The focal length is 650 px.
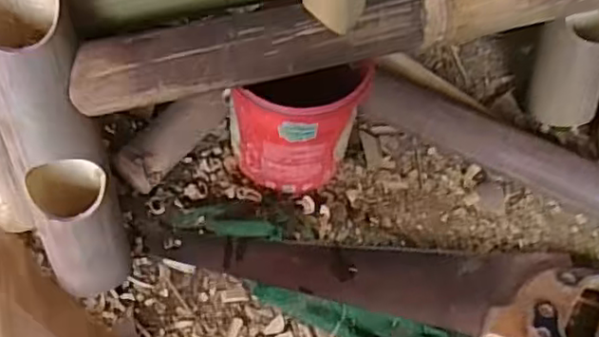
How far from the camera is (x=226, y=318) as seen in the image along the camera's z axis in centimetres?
65.5

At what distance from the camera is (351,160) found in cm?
76.5

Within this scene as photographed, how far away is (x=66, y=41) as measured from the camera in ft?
1.65

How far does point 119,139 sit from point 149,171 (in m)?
0.07

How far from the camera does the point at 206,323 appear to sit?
0.65 m

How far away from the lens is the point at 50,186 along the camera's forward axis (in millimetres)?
603

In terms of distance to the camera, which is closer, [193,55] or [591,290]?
[193,55]

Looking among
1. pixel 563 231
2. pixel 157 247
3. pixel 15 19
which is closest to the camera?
pixel 15 19

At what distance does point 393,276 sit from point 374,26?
25.8 cm

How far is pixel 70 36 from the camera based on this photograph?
507 mm

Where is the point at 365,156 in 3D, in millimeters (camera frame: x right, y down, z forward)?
(73, -11, 770)

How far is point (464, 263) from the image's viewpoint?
70.0 cm

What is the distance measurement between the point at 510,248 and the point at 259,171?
292mm

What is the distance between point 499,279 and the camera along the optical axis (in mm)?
688

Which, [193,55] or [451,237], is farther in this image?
[451,237]

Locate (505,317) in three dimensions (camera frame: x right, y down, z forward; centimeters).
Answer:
(20.3, 15.1, 65.7)

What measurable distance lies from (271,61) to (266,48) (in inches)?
0.47

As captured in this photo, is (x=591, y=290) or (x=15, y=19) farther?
(x=591, y=290)

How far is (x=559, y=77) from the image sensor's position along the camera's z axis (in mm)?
772

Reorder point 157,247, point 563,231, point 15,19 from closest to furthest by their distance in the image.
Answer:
point 15,19 < point 157,247 < point 563,231

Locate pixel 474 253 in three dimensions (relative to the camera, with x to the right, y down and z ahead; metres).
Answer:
(0.188, 0.097, 0.726)

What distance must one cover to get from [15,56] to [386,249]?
0.41 m
